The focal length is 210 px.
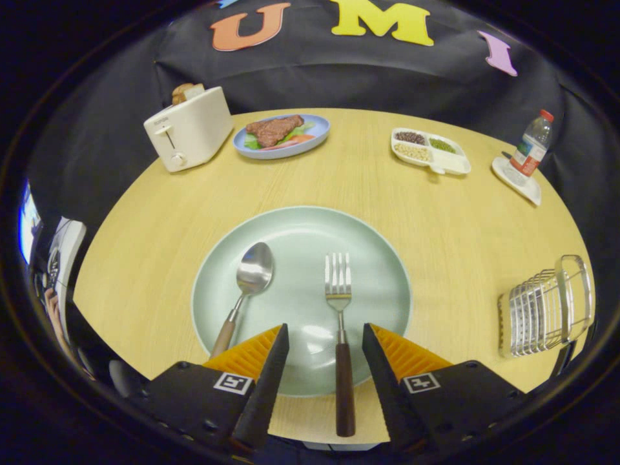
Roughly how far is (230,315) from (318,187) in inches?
8.90

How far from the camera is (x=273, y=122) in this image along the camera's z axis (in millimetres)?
396

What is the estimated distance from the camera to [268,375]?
79 millimetres

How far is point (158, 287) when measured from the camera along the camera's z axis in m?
0.211

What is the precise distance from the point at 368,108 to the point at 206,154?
58.6 cm

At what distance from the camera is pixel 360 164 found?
0.333 m

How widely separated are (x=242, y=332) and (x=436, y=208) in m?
0.298

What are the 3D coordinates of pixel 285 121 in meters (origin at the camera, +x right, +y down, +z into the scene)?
(-0.061, -0.284, 0.402)

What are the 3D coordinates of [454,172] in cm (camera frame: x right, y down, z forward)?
(25.4, -12.7, 28.9)

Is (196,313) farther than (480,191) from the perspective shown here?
No

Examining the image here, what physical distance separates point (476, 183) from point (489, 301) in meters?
0.255

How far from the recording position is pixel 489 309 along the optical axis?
152mm

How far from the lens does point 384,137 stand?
40.0 centimetres

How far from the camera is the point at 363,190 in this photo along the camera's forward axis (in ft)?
0.943

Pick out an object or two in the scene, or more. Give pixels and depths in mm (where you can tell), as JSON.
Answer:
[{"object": "wire cutlery holder", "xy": [542, 310]}, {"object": "toaster", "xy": [187, 128], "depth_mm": 268}, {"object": "bottle", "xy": [531, 143]}, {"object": "pale green plate", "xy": [378, 258], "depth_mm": 199}, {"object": "fork", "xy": [340, 323], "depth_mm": 166}, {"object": "divided dish", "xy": [429, 150], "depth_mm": 329}]

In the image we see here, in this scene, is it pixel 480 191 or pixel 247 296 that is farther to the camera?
pixel 480 191

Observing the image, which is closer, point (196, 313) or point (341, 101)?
point (196, 313)

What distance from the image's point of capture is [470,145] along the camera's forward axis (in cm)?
37.9
